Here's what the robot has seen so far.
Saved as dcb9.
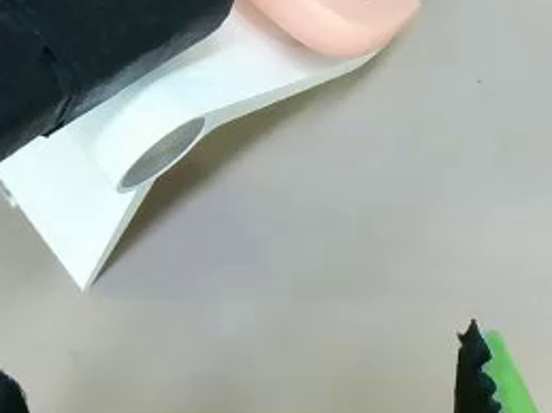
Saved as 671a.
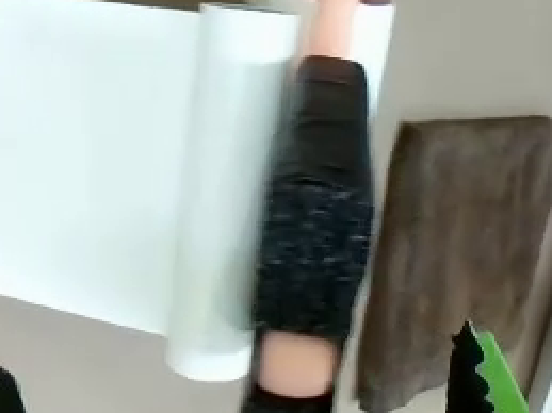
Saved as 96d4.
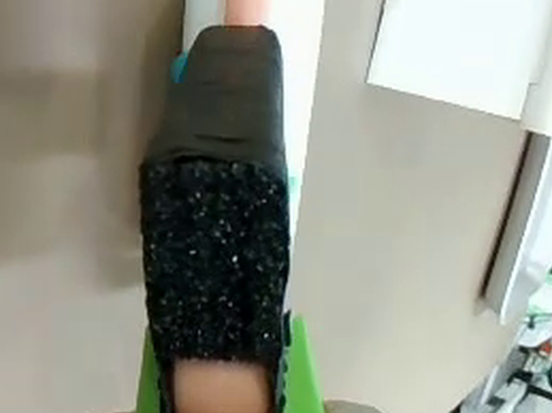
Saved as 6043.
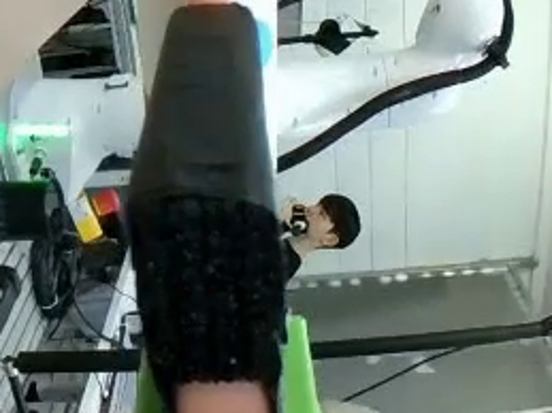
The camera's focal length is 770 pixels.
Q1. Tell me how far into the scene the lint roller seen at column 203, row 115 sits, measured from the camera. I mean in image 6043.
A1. 111 millimetres

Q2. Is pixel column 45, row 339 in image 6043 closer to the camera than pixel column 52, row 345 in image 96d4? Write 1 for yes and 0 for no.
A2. 0

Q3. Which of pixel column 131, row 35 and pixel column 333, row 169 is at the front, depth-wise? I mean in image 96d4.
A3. Pixel column 131, row 35

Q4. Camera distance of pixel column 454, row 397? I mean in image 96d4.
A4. 889 millimetres

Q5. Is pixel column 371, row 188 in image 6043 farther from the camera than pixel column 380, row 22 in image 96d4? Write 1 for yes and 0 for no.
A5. 1

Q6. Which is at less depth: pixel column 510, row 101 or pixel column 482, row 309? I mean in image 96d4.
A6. Pixel column 510, row 101

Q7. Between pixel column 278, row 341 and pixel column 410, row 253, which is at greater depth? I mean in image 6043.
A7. Pixel column 410, row 253

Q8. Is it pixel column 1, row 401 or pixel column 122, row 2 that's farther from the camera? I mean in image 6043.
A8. Pixel column 122, row 2

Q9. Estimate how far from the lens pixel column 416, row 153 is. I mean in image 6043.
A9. 4432 millimetres

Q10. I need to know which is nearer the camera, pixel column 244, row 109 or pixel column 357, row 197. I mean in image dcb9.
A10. Pixel column 244, row 109

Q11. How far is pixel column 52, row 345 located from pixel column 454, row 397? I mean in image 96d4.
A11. 731 millimetres

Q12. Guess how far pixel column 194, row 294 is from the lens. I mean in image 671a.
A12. 216 millimetres

